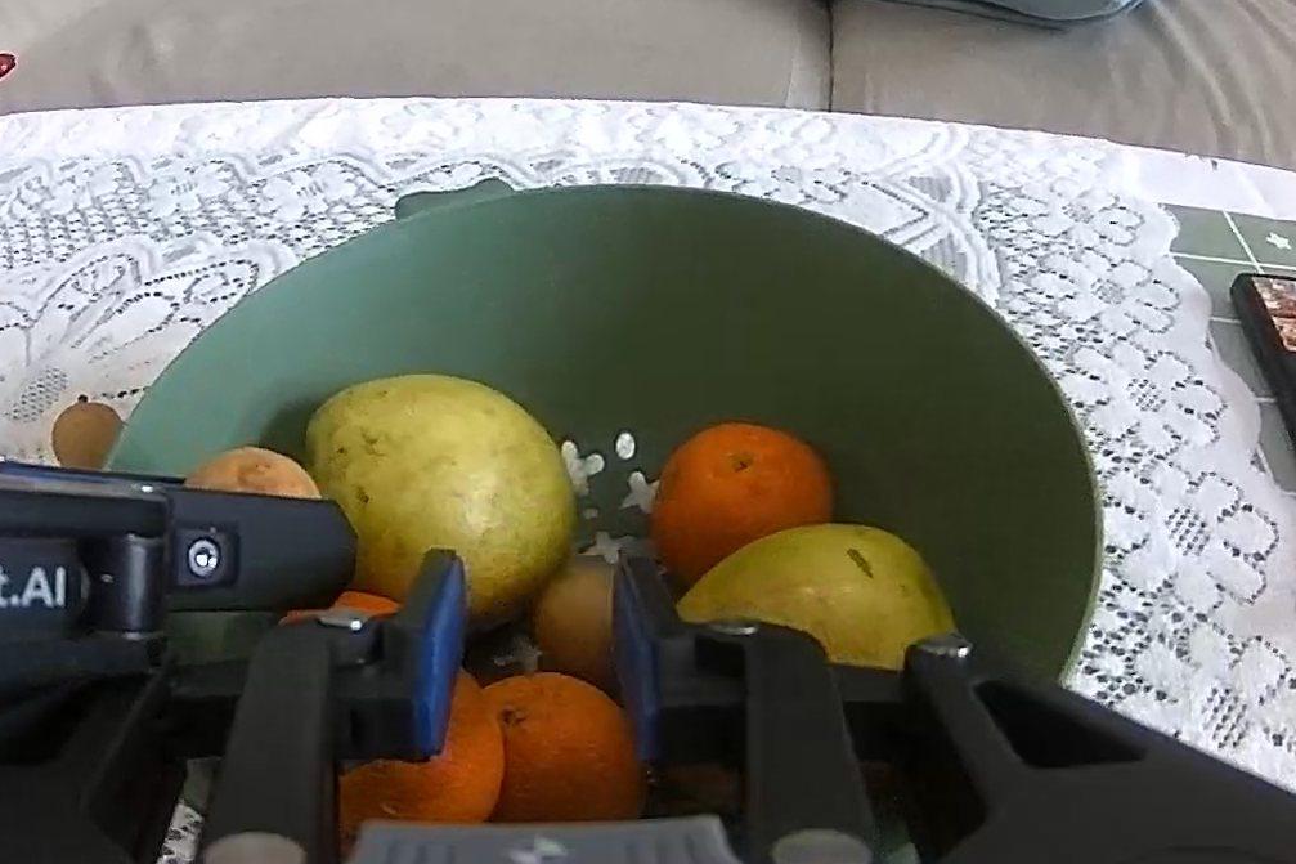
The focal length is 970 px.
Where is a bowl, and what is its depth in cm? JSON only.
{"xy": [685, 283], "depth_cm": 25.4}
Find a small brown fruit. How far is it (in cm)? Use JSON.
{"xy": [575, 618], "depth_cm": 21.0}
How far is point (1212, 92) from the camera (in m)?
0.494
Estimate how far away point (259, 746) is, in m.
0.072
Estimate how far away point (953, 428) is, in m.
0.202
